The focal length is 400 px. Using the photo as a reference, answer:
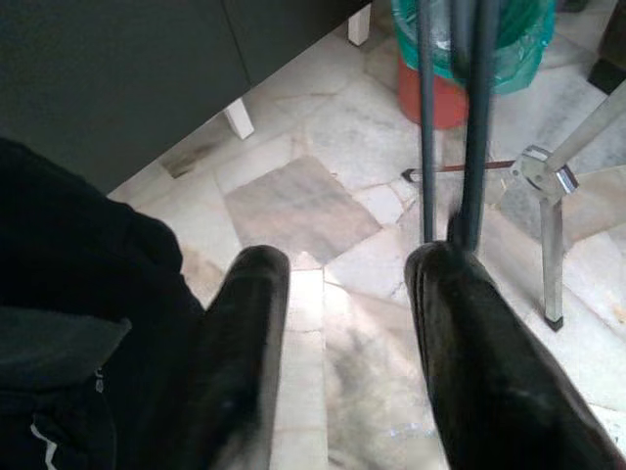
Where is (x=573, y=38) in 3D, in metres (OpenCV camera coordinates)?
(0.642, -0.505, 0.999)

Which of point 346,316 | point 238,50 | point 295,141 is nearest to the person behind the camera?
point 238,50

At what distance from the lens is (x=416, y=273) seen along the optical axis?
0.319 ft

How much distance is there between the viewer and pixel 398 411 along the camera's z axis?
2.470 ft

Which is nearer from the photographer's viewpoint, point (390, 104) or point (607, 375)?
point (607, 375)

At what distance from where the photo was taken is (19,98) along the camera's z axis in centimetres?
49.0

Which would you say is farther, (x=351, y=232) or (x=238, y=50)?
(x=351, y=232)

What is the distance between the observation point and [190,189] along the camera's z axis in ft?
3.09

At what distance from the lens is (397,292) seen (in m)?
0.83

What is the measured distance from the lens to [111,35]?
0.51 meters

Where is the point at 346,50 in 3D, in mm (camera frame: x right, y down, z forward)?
(72, -492, 1038)

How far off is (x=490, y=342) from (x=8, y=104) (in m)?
0.62

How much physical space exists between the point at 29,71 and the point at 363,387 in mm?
720

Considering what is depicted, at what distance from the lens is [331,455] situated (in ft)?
2.42

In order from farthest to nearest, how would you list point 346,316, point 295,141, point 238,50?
point 295,141, point 346,316, point 238,50

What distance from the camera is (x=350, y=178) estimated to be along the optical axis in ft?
3.02

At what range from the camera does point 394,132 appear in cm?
95.1

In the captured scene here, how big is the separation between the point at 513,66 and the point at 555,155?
285mm

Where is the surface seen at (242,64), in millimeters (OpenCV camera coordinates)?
(-138, -311, 707)

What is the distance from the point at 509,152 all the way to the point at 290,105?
53.1 centimetres

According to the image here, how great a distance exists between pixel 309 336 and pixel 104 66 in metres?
0.58

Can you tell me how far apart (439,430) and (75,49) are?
1.969 feet

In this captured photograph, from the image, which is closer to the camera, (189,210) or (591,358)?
(591,358)
